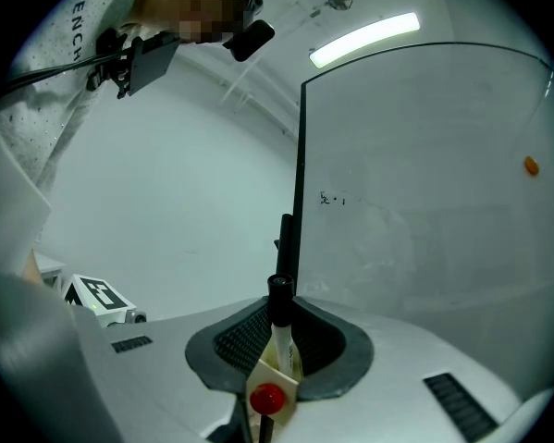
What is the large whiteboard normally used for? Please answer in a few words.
Writing and drawing erasable notes
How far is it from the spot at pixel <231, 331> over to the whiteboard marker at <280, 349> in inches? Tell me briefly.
My estimate is 3.2 inches.
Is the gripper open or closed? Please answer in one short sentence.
The gripper is closed around an object.
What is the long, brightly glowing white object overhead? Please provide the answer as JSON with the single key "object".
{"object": "ceiling light"}
